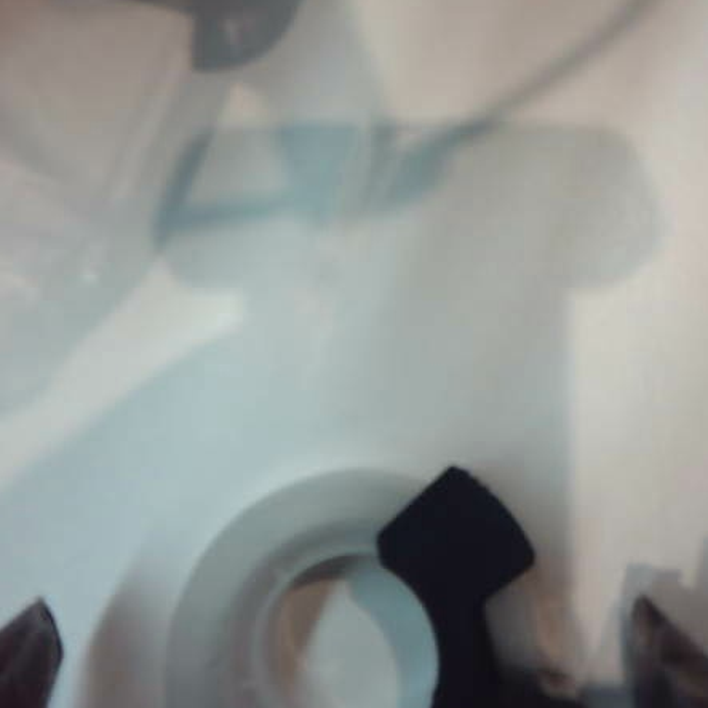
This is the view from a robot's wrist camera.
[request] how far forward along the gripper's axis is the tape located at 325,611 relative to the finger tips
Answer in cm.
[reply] Looks like 1.1 cm.
